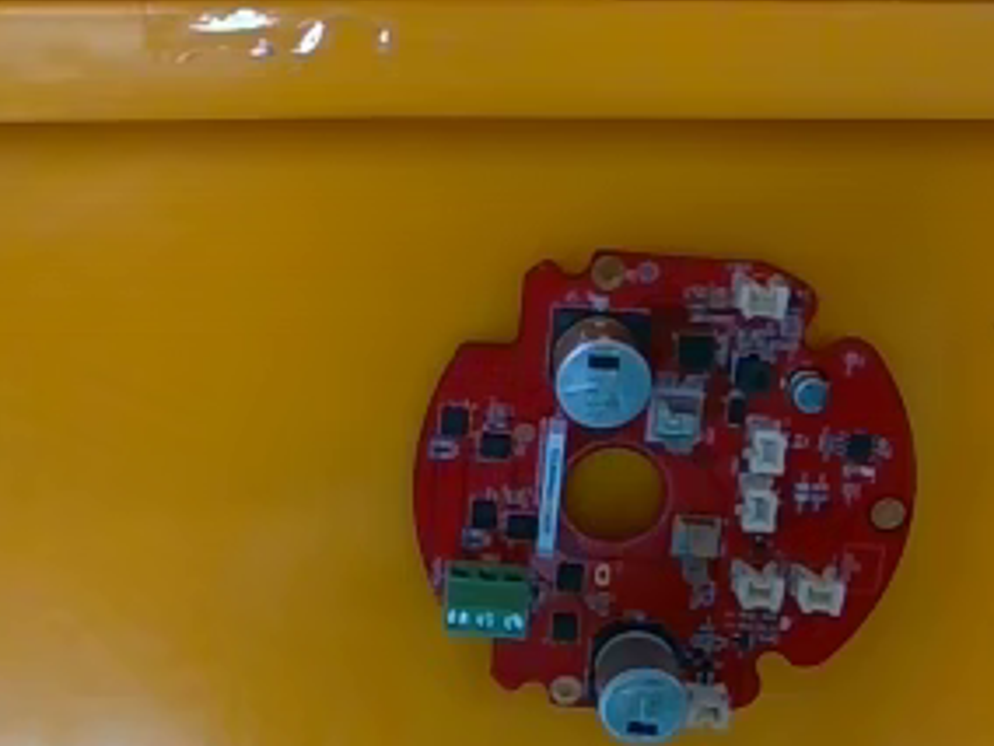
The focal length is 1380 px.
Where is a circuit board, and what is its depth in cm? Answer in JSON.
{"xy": [789, 492], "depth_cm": 25.3}
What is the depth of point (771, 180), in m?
0.25
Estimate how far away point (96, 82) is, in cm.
17.6
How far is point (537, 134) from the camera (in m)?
0.24
